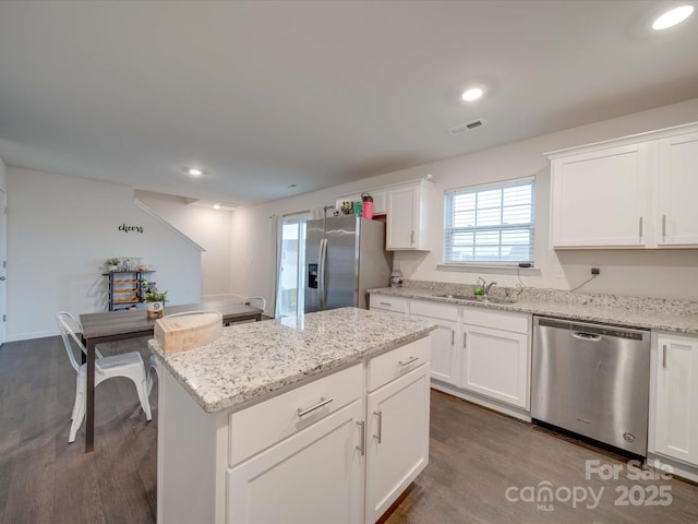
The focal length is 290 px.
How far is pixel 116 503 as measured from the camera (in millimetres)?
1493

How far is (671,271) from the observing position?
2.12 m

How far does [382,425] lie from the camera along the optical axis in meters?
1.28

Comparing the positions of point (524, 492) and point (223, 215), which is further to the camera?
point (223, 215)

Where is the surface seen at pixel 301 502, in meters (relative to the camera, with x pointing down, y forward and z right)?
(0.81, 0.97, -0.16)

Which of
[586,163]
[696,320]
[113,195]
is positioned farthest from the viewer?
[113,195]

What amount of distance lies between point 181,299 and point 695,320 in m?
6.60

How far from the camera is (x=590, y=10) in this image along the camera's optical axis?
4.39 feet

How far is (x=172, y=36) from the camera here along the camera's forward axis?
1.55m

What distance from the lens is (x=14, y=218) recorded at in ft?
13.2

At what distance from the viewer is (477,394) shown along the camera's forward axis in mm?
2596

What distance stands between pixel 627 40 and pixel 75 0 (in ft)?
8.92

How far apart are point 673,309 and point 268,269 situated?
231 inches

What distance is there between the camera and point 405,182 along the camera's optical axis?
3.40 metres

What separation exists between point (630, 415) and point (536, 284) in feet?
3.80

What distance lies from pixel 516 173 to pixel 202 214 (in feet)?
23.3

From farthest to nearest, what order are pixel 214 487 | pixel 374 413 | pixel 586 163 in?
1. pixel 586 163
2. pixel 374 413
3. pixel 214 487

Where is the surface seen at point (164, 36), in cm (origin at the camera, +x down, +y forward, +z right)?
(-120, 155, -99)

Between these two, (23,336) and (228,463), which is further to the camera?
(23,336)

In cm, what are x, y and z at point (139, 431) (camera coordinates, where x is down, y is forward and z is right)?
(122, 209, -151)

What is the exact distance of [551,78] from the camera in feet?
6.04

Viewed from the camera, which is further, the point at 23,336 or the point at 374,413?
the point at 23,336

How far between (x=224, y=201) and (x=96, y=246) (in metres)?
2.33
